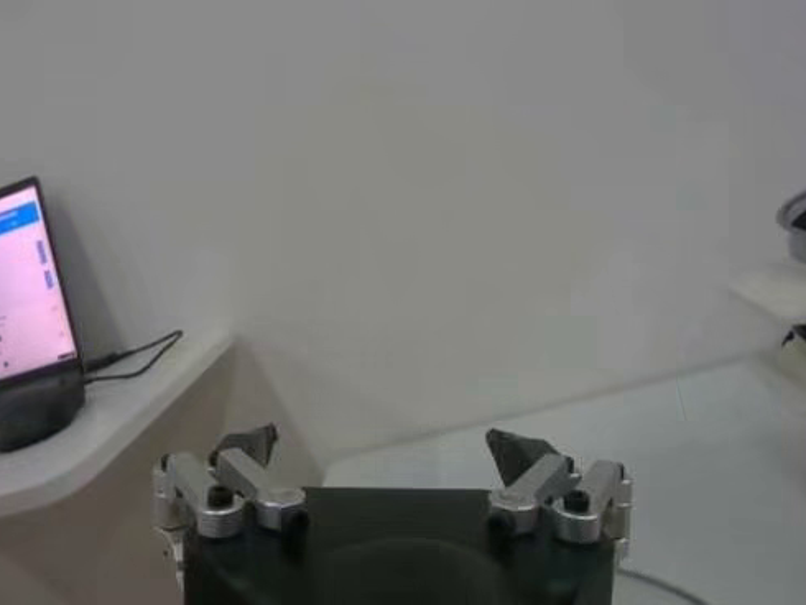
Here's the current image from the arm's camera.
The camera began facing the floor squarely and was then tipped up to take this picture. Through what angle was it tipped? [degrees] About 75°.
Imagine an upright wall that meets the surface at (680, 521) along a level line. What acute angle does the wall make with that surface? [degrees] About 90°.
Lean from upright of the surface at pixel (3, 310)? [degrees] About 15°.
